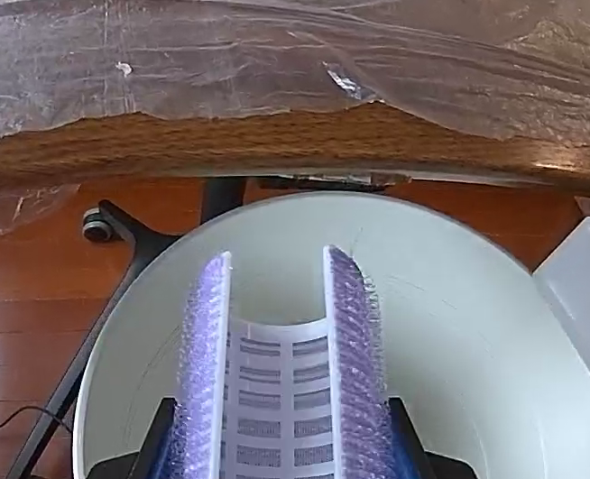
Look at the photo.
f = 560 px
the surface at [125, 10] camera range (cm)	21.6
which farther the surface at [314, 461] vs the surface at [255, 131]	surface at [255, 131]
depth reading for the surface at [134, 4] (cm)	21.9
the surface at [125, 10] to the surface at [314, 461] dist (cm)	20.1
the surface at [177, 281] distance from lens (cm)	26.5
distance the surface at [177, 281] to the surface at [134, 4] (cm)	13.2
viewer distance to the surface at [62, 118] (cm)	17.3
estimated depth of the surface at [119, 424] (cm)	22.6
